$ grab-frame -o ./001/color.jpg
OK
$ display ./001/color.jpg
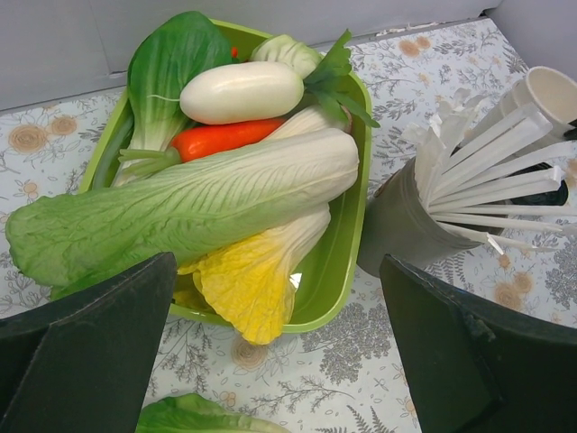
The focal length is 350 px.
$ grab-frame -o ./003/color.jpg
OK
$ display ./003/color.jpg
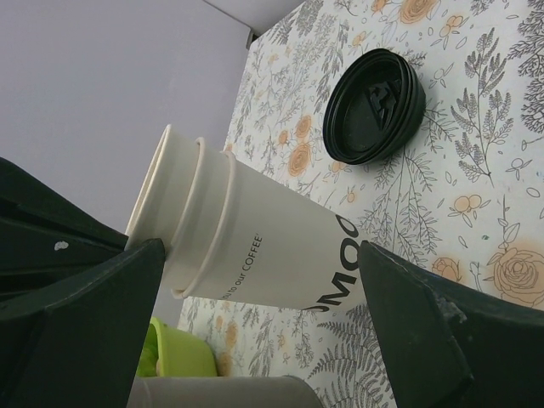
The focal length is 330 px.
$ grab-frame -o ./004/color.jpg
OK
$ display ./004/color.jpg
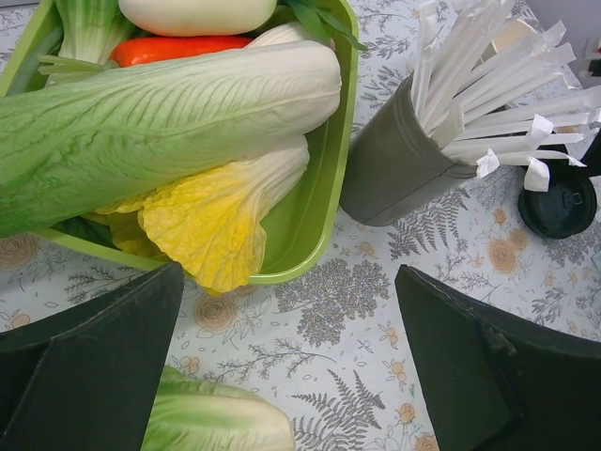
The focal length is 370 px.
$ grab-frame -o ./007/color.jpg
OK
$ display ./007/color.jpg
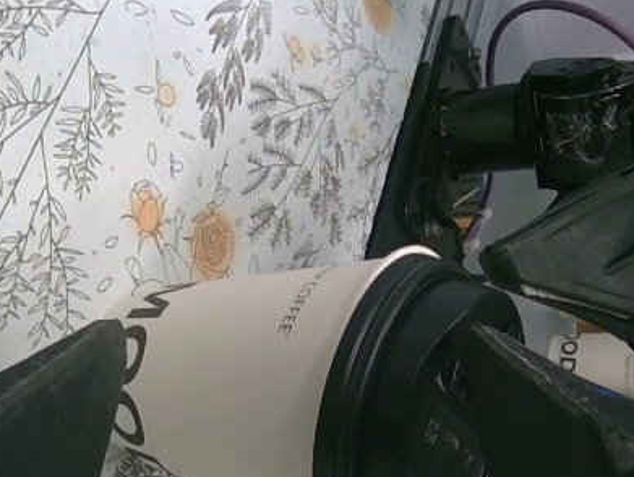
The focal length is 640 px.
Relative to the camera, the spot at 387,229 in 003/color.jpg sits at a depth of 25.2 centimeters.
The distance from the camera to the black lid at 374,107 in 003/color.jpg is 26.9 centimeters.
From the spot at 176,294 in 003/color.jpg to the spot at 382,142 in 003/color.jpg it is 17.5 centimeters.
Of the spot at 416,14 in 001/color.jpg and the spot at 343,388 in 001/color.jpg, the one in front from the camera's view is the spot at 343,388 in 001/color.jpg.
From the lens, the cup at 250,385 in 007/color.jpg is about 15.9 centimeters away.
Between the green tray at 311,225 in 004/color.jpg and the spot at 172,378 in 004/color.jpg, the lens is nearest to the spot at 172,378 in 004/color.jpg.
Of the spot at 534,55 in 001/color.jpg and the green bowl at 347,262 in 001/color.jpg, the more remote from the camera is the spot at 534,55 in 001/color.jpg.
